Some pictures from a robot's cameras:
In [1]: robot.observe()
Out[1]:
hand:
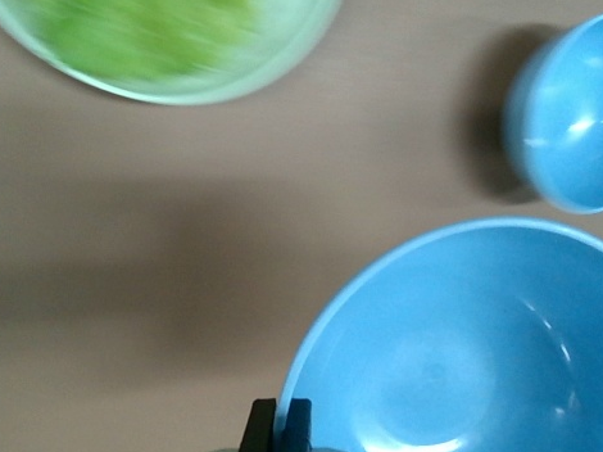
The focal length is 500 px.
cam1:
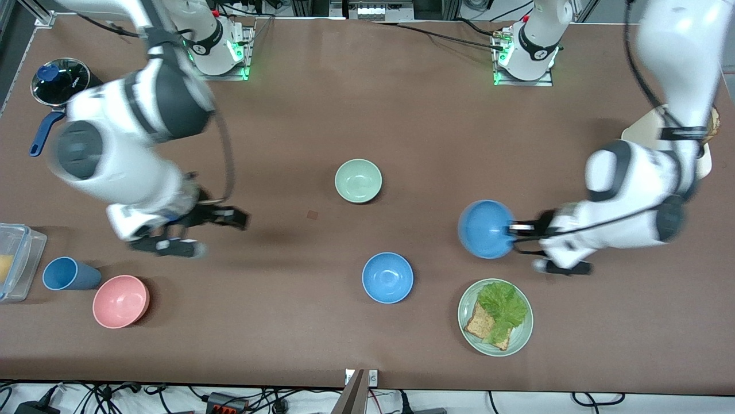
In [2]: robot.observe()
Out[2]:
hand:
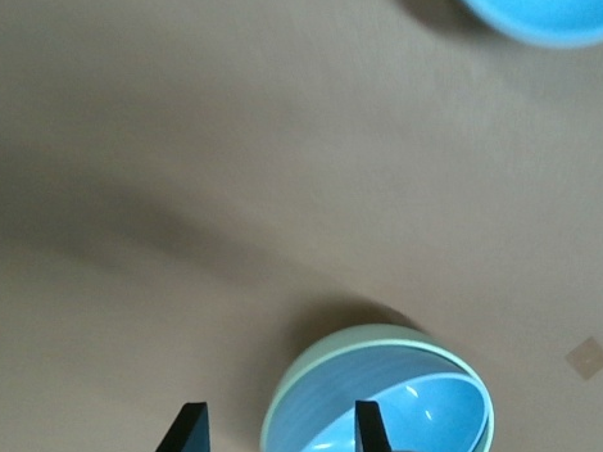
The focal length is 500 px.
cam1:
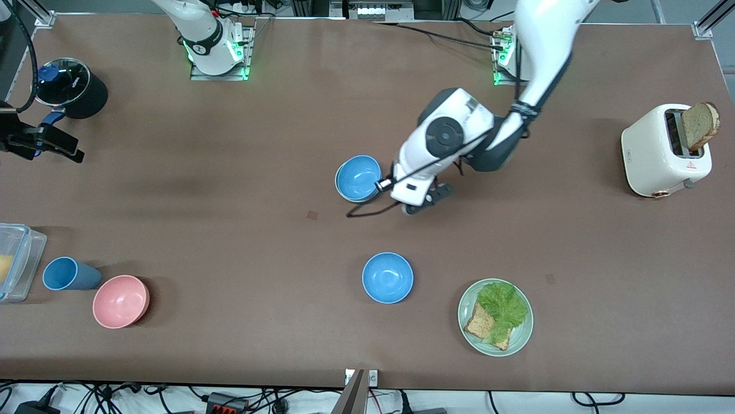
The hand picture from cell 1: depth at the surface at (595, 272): 159 millimetres
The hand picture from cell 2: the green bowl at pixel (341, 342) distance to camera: 265 millimetres
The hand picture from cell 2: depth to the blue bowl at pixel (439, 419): 285 millimetres
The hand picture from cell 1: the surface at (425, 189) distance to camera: 369 millimetres
